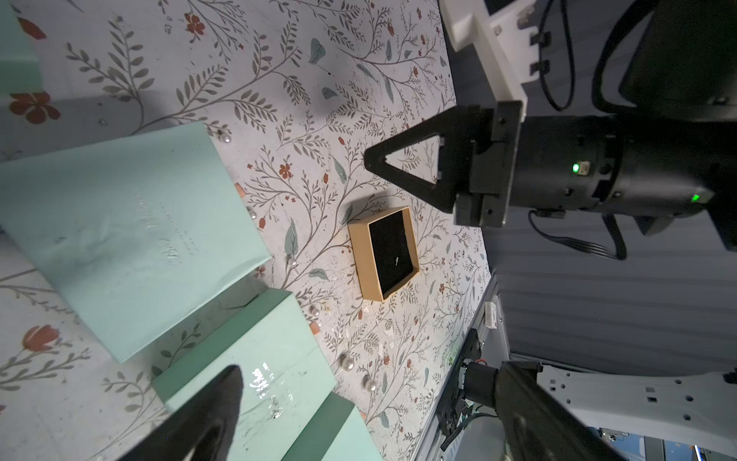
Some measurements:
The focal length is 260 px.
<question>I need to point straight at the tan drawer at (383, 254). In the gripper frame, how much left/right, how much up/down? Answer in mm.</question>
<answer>Right by 19 mm, down by 78 mm.</answer>
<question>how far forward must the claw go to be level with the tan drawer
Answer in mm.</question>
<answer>204 mm.</answer>
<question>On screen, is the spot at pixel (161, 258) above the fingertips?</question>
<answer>Yes.</answer>
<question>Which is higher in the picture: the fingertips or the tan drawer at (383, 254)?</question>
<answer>The tan drawer at (383, 254).</answer>
